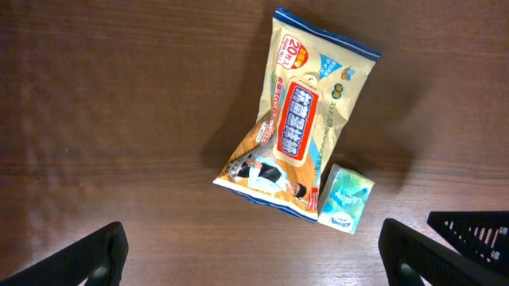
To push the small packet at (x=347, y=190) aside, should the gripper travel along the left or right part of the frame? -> right
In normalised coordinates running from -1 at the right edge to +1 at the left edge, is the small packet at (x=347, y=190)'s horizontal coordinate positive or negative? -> negative
